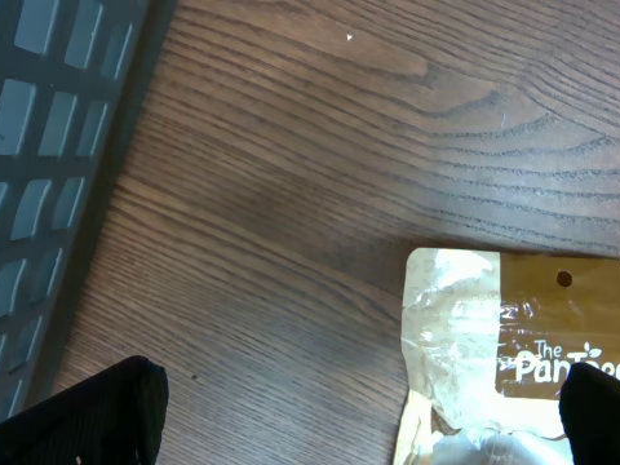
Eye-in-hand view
Along the direction of approach, how far does the brown snack bag at (543,342) lie ahead of the tips? A rough figure will do.
=> 8 centimeters.
Need to know: does aligning with the brown snack bag at (543,342) require a leftward move of the jaws? (yes/no)
=> No.
